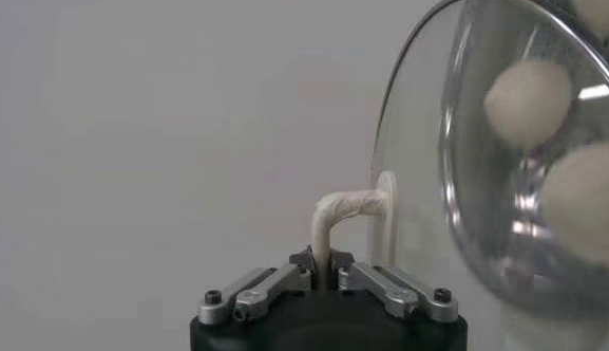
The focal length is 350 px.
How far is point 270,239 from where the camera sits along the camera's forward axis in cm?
54.0

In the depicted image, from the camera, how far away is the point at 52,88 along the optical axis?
1.684ft

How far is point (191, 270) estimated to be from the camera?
54.0cm

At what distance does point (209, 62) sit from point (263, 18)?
0.102 m

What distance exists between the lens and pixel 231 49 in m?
0.508

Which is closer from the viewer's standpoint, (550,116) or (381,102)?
(550,116)

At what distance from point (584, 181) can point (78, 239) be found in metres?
0.623

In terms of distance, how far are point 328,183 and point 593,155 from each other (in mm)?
345

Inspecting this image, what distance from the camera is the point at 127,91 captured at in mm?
512

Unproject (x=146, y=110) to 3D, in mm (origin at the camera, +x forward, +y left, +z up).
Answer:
(514, 237, 97)

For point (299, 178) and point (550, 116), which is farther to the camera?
point (299, 178)

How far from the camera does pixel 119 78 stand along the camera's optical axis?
51.1cm

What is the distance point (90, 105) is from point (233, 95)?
21.9 cm

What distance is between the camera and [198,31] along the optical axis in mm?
504

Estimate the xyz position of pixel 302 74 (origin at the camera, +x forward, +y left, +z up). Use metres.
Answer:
(0.516, 0.003, 0.149)

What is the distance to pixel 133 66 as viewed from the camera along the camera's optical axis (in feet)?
1.668

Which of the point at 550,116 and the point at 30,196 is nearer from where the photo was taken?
the point at 550,116

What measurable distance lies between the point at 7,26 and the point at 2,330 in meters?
0.470

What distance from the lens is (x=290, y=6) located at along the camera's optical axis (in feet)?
1.658

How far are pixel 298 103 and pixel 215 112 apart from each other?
124mm

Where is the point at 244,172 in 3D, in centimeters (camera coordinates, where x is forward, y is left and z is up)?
(52.7, 9.2, 0.4)
